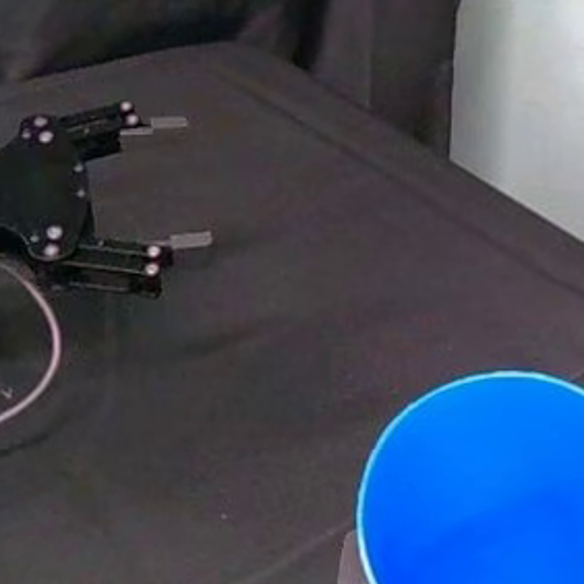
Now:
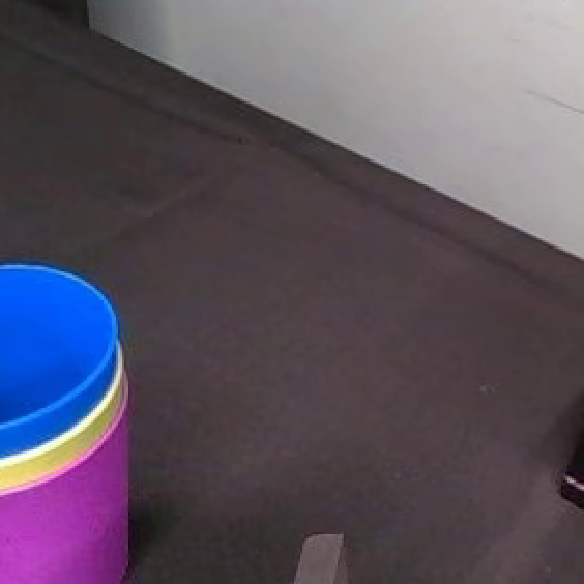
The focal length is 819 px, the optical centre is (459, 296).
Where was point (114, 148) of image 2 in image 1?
[507, 314]
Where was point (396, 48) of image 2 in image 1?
out of view
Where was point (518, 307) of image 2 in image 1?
out of view
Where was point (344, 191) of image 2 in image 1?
out of view
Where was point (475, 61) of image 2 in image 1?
out of view
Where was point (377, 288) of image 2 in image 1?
out of view
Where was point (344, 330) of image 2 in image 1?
out of view
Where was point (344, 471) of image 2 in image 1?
out of view
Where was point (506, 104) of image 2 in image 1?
out of view
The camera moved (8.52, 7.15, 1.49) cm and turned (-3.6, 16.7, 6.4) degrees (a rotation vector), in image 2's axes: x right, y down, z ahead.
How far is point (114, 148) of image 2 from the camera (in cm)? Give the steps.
Same point in image 1: (507, 314)
Lens distortion: small
Corrected for the turn = (507, 314) rotated by (3.6, -16.7, -6.4) degrees = (264, 270)
Disparity in x = 264 - 114 = 150 px
Pixels from centre = 264 - 459 = -195 px
Depth = (focal length * move right - pixels from centre * move ahead) / disparity = (819 * 8.52 - (-195) * 1.49) / 150 = (6977.88 - (-290.55)) / 150 = 7268.43 / 150 = 48.5 cm
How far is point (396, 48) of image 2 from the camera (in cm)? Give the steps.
Same point in image 1: out of view, so can't triangulate
Depth: about 78.8 cm
